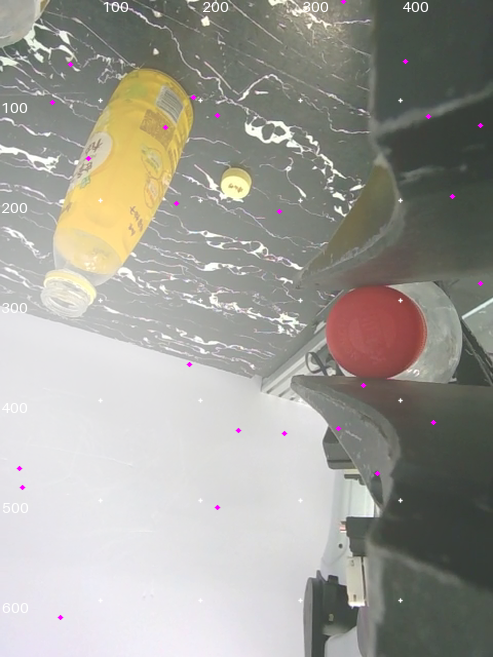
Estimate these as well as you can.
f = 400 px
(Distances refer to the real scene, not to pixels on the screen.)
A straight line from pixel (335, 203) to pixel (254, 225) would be 10 cm long.
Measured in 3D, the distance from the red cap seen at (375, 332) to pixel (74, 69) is 36 cm.
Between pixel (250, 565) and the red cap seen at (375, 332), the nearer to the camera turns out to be the red cap seen at (375, 332).
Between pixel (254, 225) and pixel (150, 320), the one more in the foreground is pixel (254, 225).
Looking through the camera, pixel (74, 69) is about 34 cm away.
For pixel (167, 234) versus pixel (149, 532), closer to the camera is pixel (167, 234).
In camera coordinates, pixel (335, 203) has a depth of 42 cm.
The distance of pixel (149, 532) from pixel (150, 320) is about 38 cm.
